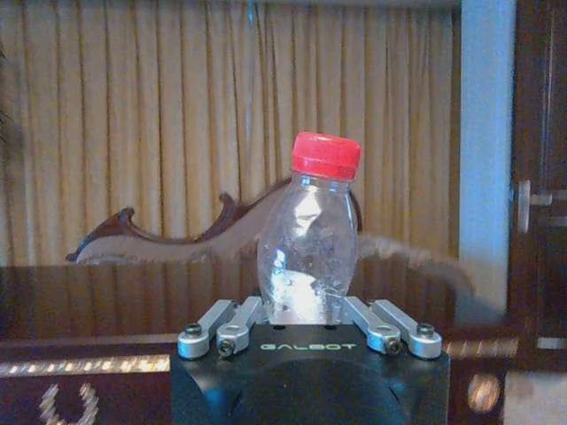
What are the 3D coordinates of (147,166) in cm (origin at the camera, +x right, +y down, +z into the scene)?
(-95.0, -34.7, 248.5)

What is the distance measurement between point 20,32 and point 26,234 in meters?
1.394

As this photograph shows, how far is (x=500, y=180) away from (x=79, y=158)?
2.702 m

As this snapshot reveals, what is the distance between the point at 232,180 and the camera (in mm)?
2520

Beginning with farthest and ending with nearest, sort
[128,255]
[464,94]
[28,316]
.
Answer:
[464,94] → [128,255] → [28,316]

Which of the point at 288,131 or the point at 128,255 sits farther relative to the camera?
the point at 288,131

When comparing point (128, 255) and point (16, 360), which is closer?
point (16, 360)

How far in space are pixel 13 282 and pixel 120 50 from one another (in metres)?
2.243

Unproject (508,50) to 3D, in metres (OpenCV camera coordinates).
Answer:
(1.204, -0.873, 1.814)

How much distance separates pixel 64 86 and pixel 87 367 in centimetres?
260.2

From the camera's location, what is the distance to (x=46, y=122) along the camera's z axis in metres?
2.413

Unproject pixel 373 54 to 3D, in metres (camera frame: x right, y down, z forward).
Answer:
(0.705, -1.214, 2.600)

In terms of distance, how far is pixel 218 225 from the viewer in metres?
2.033

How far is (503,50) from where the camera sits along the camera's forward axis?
1.846 meters

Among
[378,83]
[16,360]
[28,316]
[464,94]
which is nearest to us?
[16,360]

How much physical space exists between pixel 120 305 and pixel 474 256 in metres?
2.153

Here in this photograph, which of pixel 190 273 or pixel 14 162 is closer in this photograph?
pixel 190 273

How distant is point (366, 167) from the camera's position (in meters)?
2.628

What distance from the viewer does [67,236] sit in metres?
2.492

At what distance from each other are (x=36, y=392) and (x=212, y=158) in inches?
86.50

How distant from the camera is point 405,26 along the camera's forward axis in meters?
2.611

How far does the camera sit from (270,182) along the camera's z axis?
2565 mm

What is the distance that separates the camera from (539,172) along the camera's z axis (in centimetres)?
172.9
